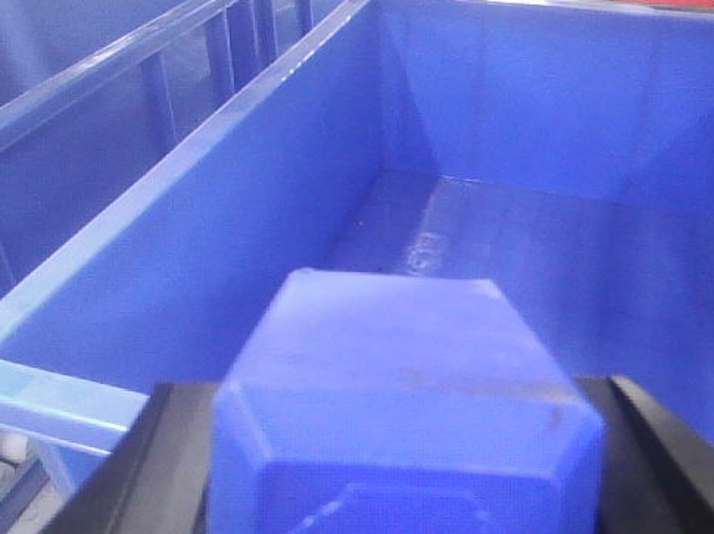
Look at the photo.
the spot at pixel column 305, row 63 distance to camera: 48 cm.
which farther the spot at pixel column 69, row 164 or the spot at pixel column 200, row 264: The spot at pixel column 69, row 164.
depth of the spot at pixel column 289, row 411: 7 cm.
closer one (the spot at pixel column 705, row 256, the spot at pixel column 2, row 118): The spot at pixel column 2, row 118.
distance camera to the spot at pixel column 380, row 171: 66 cm.
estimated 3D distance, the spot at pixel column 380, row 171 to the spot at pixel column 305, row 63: 19 cm.
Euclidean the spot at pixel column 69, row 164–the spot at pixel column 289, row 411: 45 cm.
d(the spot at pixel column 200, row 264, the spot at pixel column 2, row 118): 15 cm.
